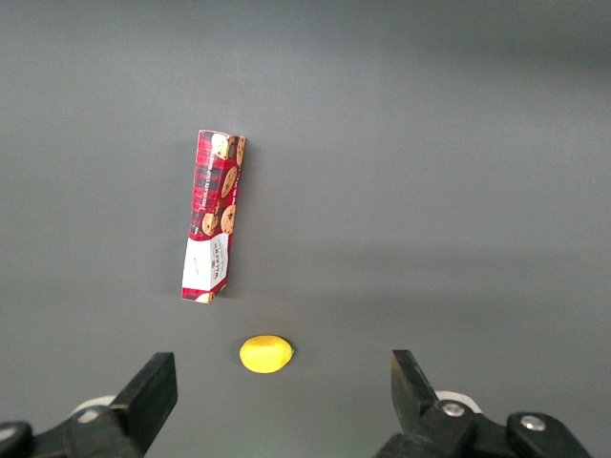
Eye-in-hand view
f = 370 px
(1) Give me the range from the camera to pixel [528, 314].
Solution: 606 millimeters
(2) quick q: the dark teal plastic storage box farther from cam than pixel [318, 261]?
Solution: not visible
(3) Please tell me the depth of pixel [89, 70] as seen from the camera.
Solution: 515 millimeters
